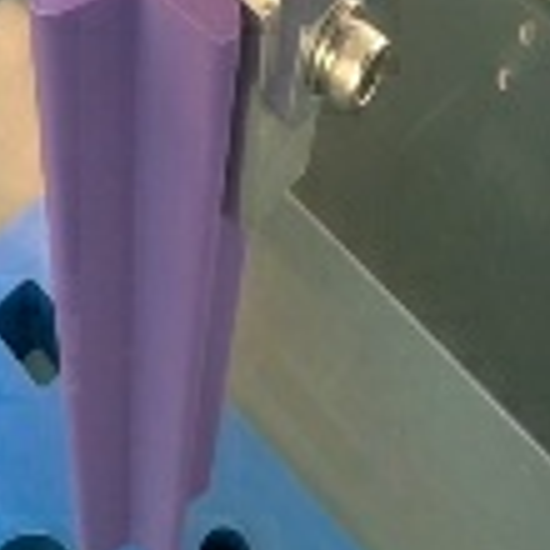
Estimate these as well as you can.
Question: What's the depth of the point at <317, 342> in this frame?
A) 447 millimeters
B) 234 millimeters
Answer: A) 447 millimeters

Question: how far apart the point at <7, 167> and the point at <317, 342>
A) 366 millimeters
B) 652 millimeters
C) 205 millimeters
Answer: C) 205 millimeters

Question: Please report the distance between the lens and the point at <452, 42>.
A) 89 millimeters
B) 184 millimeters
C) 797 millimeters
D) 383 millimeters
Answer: D) 383 millimeters

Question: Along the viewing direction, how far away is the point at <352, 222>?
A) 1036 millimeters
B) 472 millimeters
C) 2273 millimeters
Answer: B) 472 millimeters

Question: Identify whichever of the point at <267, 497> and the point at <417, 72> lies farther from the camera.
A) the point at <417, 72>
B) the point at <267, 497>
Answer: A) the point at <417, 72>

